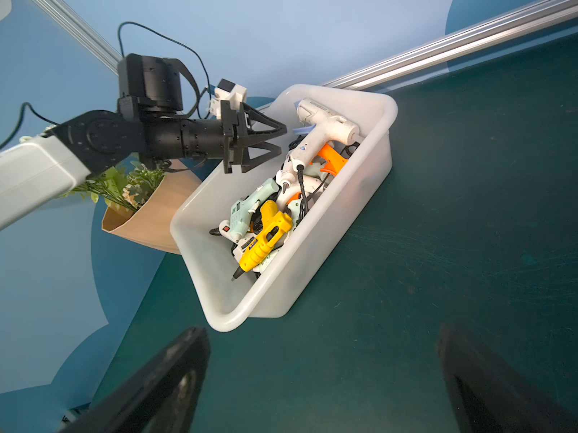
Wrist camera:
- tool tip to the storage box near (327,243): 30.1 cm
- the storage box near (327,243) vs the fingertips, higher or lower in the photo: higher
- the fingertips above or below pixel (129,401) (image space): above
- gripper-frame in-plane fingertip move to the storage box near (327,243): 1.3 cm right, 14.1 cm down
